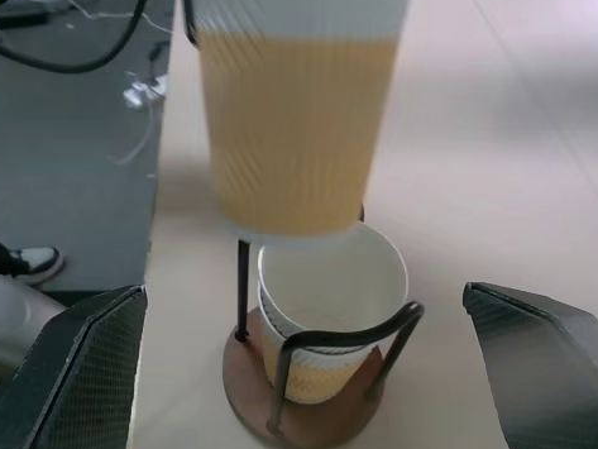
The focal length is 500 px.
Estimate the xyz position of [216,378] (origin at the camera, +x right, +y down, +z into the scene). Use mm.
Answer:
(-51, 97, 305)

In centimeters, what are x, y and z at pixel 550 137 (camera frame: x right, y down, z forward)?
(24.2, -8.4, 50.5)

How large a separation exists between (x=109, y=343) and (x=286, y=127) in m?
0.096

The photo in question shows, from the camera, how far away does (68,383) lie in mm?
63

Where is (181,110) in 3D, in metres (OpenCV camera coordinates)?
(-0.113, -0.109, 0.479)

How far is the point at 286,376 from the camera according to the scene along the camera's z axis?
23.7 cm

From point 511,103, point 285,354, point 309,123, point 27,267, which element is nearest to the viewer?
point 309,123

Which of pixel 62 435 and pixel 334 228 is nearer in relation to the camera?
pixel 62 435

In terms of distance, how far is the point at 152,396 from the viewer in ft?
0.955

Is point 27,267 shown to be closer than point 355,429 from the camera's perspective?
No

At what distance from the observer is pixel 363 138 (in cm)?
16.6

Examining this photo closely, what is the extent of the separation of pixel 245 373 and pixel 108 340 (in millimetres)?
238

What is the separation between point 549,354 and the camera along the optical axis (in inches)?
3.07

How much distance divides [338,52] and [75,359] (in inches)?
4.32

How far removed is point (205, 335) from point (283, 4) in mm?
237

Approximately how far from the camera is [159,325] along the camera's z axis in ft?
1.059

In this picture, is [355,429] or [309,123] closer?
[309,123]

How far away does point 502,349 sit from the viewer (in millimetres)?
91

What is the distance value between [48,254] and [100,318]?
52.98 inches

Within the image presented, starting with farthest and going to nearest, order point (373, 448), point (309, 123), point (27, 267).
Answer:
1. point (27, 267)
2. point (373, 448)
3. point (309, 123)

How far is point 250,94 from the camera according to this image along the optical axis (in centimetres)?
15.1

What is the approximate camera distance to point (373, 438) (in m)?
0.291
